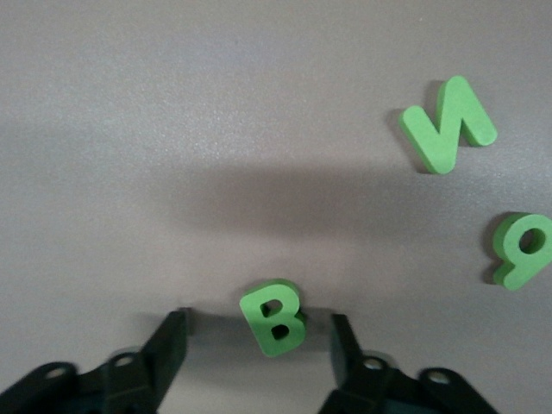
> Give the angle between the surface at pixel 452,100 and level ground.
1°
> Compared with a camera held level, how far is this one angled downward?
83°
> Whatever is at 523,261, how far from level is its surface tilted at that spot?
1°
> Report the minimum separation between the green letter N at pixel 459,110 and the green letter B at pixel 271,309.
7 cm
